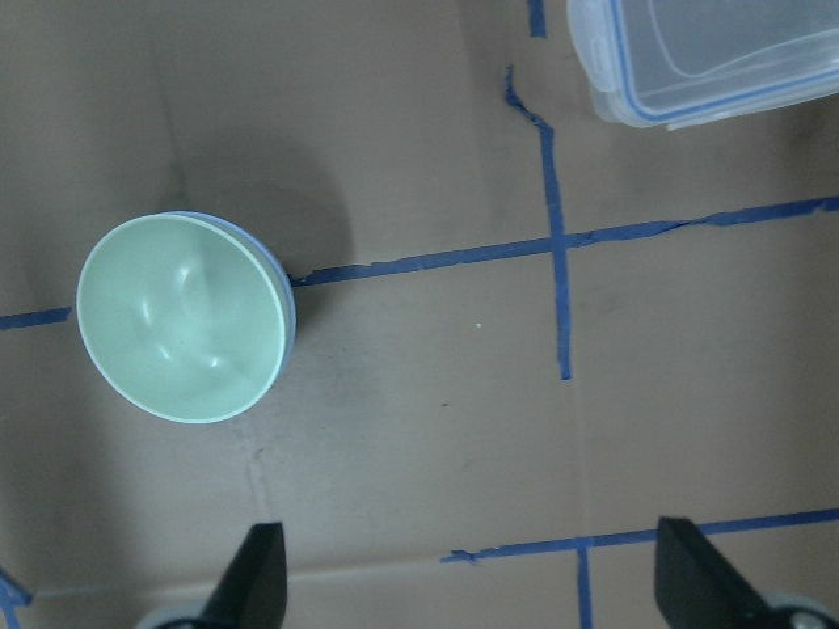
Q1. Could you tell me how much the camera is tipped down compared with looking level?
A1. about 76 degrees

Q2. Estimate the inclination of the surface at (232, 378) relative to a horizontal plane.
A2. about 62 degrees

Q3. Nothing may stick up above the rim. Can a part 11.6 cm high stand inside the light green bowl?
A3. no

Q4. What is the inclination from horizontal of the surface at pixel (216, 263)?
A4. about 21 degrees

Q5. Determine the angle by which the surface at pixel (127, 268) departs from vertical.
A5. about 26 degrees

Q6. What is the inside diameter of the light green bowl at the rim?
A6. about 12.5 cm

